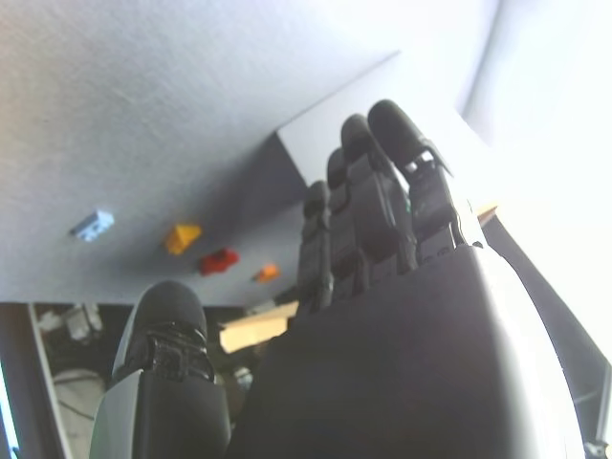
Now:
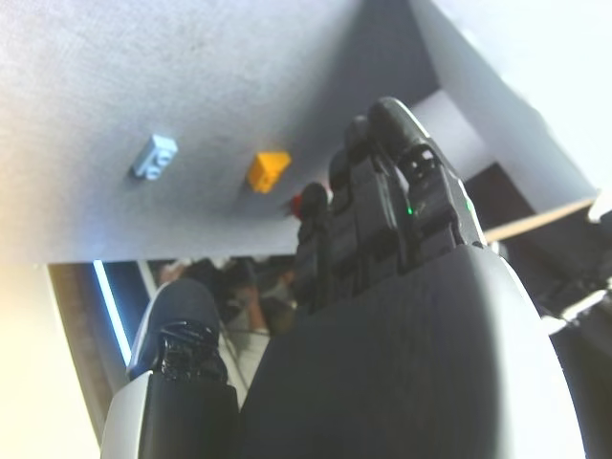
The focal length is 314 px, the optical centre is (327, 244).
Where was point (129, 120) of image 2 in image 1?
[83, 201]
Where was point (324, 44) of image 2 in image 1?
[232, 168]
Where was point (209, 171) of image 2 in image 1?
[134, 236]
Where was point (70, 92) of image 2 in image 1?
[48, 183]
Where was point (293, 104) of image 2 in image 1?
[207, 198]
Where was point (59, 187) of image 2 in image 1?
[8, 241]
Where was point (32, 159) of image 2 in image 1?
out of view
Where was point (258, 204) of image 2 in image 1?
[170, 262]
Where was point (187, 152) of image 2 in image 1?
[121, 223]
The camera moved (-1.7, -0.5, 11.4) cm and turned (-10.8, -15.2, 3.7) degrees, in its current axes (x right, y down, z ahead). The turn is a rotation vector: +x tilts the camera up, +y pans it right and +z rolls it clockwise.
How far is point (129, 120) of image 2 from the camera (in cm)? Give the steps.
Match in image 1: (83, 201)
Lens distortion: small
Corrected for the turn = (83, 201) rotated by (10.8, 15.2, -3.7) degrees = (186, 161)
Disparity in x = 186 − 129 = 57 px
Pixels from centre = 186 − 327 = -141 px
Depth = (focal length × move right − pixels from centre × move ahead) ÷ disparity = (314 × (-1.7) − (-141) × 11.4) ÷ 57 = (-533.8 − (-1607.4)) ÷ 57 = 1073.6 ÷ 57 = 18.8 cm
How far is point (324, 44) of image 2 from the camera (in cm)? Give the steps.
Match in image 1: (232, 168)
Lens distortion: small
Corrected for the turn = (232, 168) rotated by (10.8, 15.2, -3.7) degrees = (308, 110)
Disparity in y = 110 − 44 = 66 px
Pixels from centre = 110 − 244 = -134 px
Depth = (focal length × move down − pixels from centre × move ahead) ÷ disparity = (314 × (-0.5) − (-134) × 11.4) ÷ 66 = (-157 − (-1527.6)) ÷ 66 = 1370.6 ÷ 66 = 20.8 cm
